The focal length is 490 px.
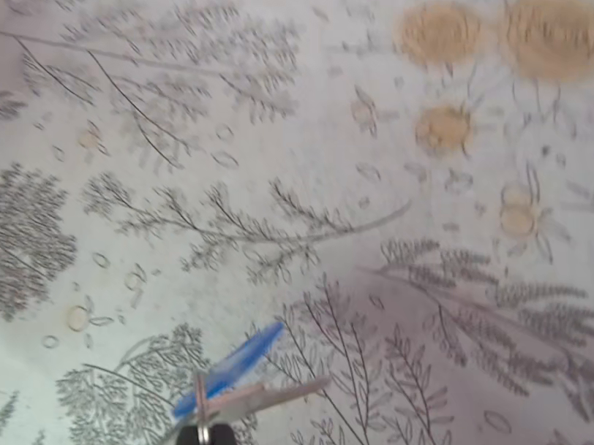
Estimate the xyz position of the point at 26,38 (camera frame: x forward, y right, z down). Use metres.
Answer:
(0.217, -0.133, -0.085)

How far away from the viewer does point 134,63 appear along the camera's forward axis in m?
0.210

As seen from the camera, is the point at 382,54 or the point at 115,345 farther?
the point at 382,54

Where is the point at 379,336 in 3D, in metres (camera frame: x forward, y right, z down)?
(0.180, 0.026, 0.035)

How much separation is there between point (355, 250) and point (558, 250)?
0.065 m

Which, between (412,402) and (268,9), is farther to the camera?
(268,9)

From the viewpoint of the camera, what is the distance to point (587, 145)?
192 millimetres

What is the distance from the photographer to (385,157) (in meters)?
0.194

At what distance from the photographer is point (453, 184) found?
191 mm

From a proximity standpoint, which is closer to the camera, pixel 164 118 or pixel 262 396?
pixel 262 396

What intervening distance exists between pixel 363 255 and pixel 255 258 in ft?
0.128

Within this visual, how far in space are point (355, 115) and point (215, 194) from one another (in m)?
0.063

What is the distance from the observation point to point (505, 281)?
18.2cm

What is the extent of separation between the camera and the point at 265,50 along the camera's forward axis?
0.681ft

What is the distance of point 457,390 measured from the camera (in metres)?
0.175

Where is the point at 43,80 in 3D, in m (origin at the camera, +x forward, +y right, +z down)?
(0.211, -0.120, -0.063)

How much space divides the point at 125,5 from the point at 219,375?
16.2 centimetres

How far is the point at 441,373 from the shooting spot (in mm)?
176

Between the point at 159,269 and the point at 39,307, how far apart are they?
2.04 inches

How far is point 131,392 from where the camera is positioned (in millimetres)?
178
